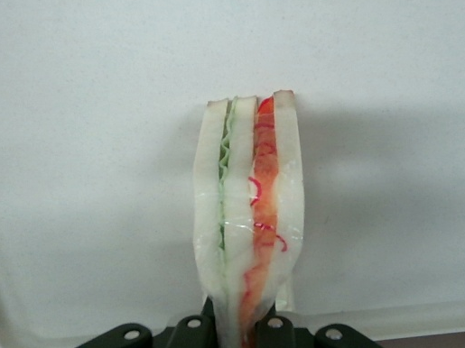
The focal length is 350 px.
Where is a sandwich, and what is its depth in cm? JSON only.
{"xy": [248, 224], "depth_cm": 14.1}
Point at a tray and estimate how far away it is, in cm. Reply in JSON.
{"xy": [432, 143], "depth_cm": 21.1}
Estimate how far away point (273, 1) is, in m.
0.183
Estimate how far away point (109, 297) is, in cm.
23.9
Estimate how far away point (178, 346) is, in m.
0.105
